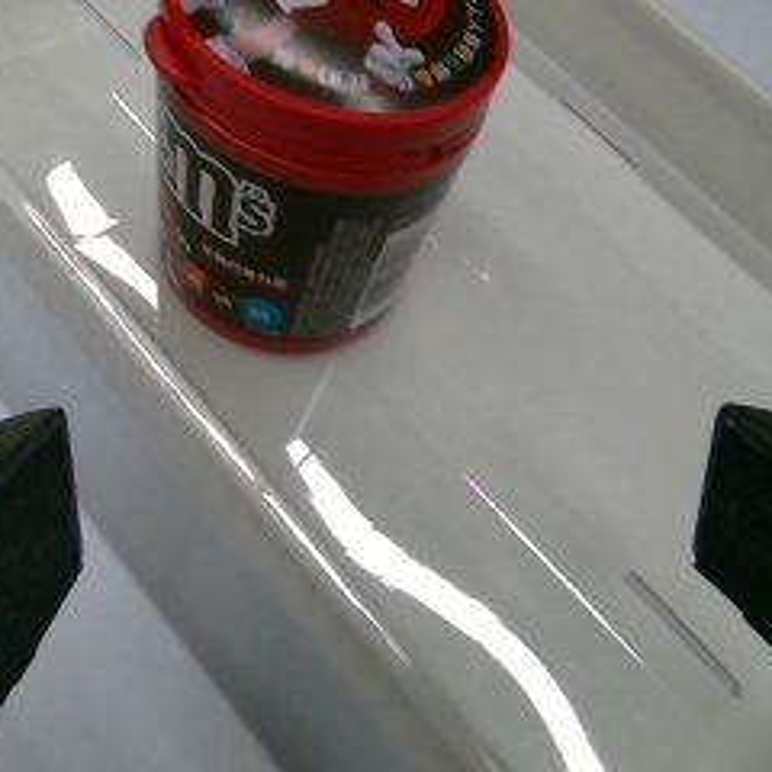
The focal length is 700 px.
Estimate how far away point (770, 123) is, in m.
0.209
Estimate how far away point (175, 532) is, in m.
0.152
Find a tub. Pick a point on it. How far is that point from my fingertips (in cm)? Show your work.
Where the fingertips would meet: at (379, 426), depth ≈ 11.2 cm
Tub: at (320, 159), depth ≈ 11.6 cm
Forward = object depth - fingertip depth = 11.6 - 11.2 = 0.4 cm
Right of the fingertips ≈ -0.9 cm
Down from the fingertips ≈ -4.4 cm
Total distance = √(forward² + right² + down²) = √(0.4² + (-0.9)² + (-4.4)²) = 4.5 cm
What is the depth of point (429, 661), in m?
0.149
